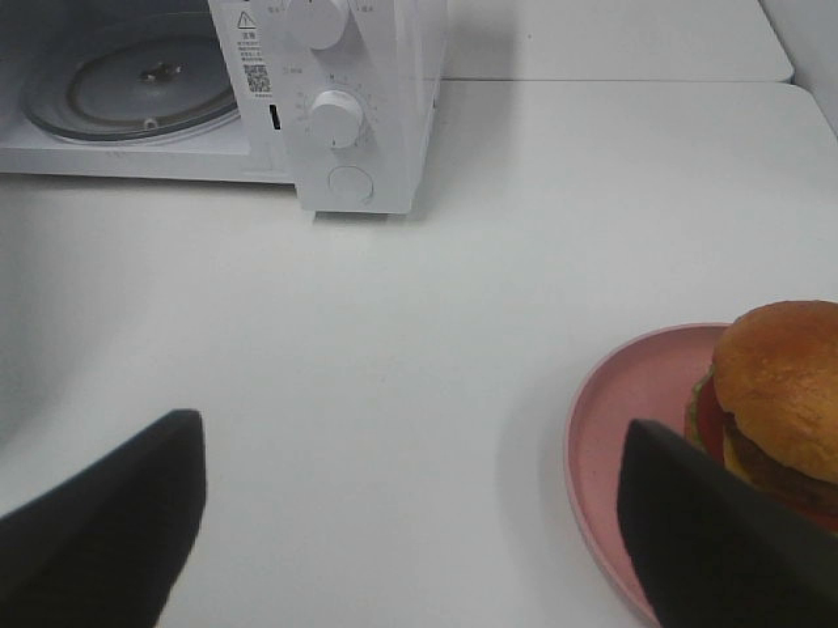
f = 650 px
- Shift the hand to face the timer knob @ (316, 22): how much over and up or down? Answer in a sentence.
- You'd go 6.1cm left and 8.7cm up.
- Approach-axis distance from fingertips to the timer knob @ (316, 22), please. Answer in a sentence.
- The timer knob @ (316, 22) is 34.1cm ahead.
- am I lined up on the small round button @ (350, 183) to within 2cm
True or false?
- False.
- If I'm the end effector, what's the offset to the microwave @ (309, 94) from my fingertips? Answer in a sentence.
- It's 7.3cm left, 4.2cm up and 38.4cm forward.
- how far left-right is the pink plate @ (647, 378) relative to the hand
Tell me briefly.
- Close to 13.8cm right.
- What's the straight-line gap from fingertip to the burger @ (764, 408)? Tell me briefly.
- Around 18.6cm to the burger @ (764, 408).
